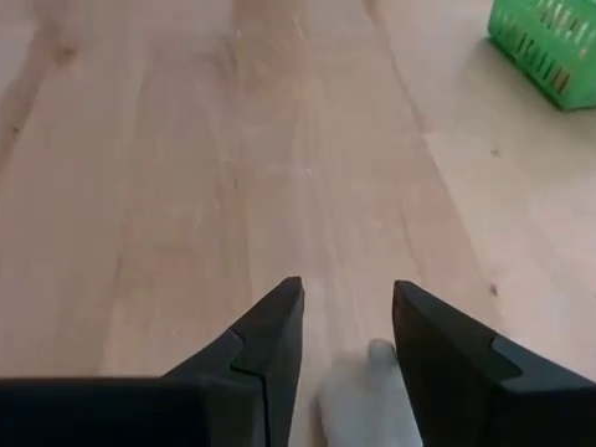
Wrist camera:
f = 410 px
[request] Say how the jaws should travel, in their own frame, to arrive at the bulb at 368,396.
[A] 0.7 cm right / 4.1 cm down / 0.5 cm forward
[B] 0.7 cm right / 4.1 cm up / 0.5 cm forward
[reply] A
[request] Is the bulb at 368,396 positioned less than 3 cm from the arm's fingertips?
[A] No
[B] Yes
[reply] A
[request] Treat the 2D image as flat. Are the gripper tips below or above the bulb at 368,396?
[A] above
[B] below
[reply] A
